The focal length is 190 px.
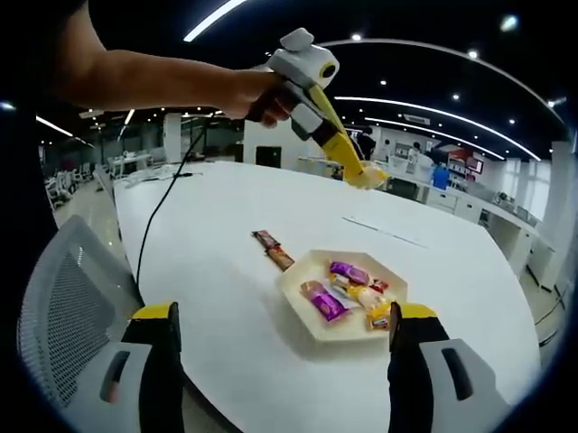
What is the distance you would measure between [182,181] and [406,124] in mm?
6526

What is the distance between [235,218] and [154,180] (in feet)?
2.917

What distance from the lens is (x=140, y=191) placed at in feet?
2.543

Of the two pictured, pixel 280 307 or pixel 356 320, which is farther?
pixel 280 307

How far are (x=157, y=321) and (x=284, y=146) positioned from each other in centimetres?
300.8

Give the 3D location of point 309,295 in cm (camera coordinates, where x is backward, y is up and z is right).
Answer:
(-26.4, -11.1, 3.5)

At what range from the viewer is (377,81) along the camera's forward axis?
307.6 cm

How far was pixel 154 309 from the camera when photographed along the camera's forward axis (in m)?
0.077

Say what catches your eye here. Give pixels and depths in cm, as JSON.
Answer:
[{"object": "tray", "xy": [312, 320], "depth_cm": 22.7}]

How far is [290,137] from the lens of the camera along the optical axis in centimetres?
279.2

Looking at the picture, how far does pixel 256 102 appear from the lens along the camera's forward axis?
8.21 inches

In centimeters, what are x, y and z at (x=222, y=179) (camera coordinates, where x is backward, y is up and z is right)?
(-104.2, 23.1, -36.4)

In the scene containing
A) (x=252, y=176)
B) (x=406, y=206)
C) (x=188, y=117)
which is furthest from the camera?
(x=188, y=117)

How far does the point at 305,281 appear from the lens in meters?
0.299

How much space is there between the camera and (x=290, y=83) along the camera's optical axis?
0.596ft

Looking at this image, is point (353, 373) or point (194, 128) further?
point (194, 128)

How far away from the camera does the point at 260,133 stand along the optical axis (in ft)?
9.698

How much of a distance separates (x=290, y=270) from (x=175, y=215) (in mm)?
441
